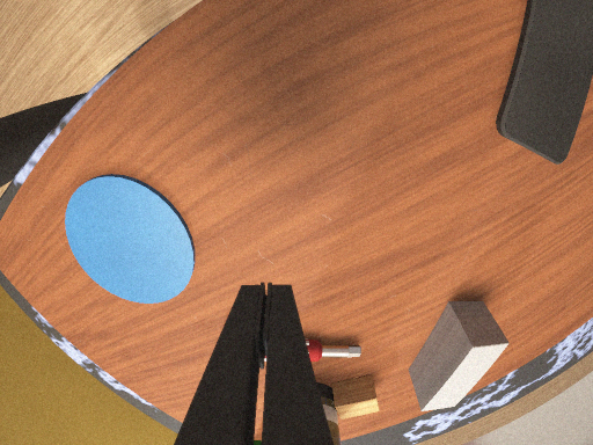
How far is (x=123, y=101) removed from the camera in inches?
5.35

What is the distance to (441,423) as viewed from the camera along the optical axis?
1.097ft

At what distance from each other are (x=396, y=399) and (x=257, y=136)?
0.30 meters

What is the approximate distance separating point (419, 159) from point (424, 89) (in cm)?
3.8

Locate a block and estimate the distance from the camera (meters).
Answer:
(456, 355), 0.183 meters

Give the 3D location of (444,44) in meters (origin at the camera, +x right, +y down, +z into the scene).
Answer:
(0.075, -0.090, 0.125)

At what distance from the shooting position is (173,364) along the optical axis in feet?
0.79

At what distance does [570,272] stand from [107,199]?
1.246ft

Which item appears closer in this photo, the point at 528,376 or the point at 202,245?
the point at 202,245

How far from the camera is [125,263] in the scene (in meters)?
0.18

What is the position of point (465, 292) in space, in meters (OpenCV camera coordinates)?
(0.129, 0.053, 0.205)

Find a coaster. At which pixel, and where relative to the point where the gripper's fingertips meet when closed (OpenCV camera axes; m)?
(130, 239), offset (-0.095, -0.014, 0.075)

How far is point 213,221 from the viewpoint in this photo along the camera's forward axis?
0.17 m

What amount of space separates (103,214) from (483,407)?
0.50 m

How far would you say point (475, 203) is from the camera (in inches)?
6.66

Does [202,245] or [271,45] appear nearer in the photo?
[271,45]

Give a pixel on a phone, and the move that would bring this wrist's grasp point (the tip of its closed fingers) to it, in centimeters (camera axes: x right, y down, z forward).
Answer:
(549, 78), offset (15.6, -10.8, 2.4)

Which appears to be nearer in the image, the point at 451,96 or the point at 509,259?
the point at 451,96

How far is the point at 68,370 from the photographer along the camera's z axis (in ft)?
1.41

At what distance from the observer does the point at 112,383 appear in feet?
0.88
